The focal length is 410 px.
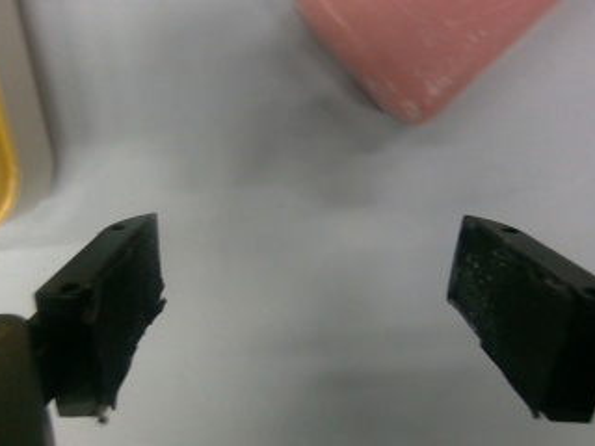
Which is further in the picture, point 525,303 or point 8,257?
point 8,257

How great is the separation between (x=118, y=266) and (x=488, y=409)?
164 mm

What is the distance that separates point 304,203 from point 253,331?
0.184 ft

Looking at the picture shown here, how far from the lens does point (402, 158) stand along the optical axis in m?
0.14

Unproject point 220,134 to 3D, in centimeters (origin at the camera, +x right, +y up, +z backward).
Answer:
(-2.7, 3.1, -14.0)

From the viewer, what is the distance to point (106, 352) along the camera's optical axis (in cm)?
6.9

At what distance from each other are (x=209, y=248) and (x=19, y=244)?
0.07 m

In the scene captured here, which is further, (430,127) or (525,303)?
(430,127)

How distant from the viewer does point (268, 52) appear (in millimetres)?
133

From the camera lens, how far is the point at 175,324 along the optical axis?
0.16m

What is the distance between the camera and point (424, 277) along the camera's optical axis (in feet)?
0.51

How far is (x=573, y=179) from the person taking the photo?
0.15m

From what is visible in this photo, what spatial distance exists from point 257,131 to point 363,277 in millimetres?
67

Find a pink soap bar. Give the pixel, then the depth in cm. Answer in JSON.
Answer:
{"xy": [419, 47], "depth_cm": 10.6}

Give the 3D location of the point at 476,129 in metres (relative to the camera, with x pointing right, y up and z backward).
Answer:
(0.060, 0.032, -0.141)

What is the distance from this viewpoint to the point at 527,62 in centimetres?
13.6

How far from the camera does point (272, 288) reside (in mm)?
156

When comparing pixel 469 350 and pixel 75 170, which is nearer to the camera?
pixel 75 170
